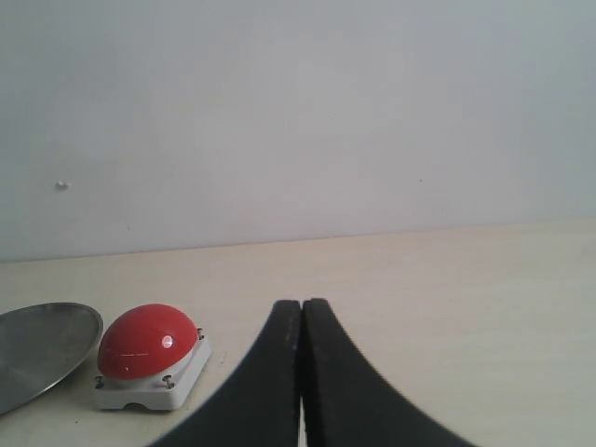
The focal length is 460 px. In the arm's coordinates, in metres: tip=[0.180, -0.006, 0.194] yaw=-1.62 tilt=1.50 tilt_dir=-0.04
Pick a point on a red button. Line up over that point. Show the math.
Red button: pixel (152, 335)
Where the gripper would land: below the image
Error right in the image: about -0.150 m
Error up in the image: about 0.233 m
Image right, in the arm's axes = (cos(yaw), sin(yaw)) = (cos(-1.62), sin(-1.62)) = (-0.049, -0.999)
Image up, in the arm's axes = (-sin(yaw), cos(yaw)) = (0.999, -0.049)
Move = error right * image right + error up * image up = -0.150 * (-0.049, -0.999) + 0.233 * (0.999, -0.049) = (0.240, 0.138) m
New position = tip + move = (0.180, -0.006) + (0.240, 0.138) = (0.420, 0.132) m
Length of the move = sqrt(0.240^2 + 0.138^2) = 0.277 m
Already lined up (within 0.02 m)? 0.277 >= 0.02, so no
